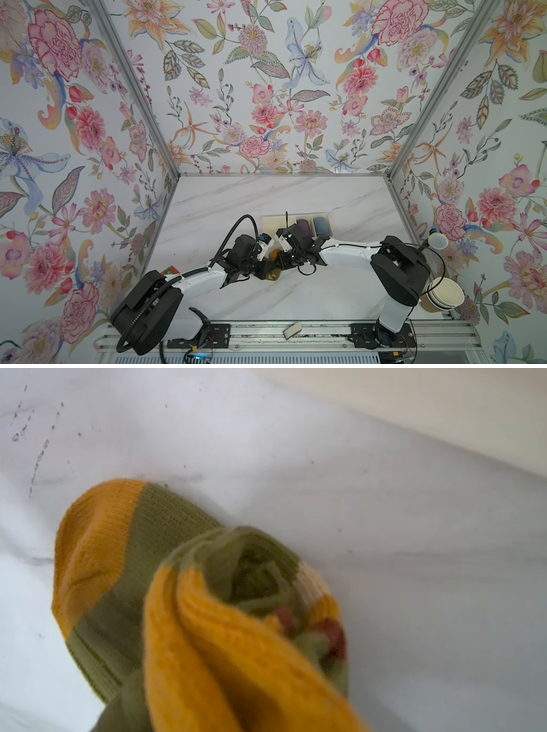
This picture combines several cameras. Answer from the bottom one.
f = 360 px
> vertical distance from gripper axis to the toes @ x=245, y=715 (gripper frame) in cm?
3.4cm up
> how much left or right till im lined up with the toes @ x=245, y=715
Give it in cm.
0.3cm to the right
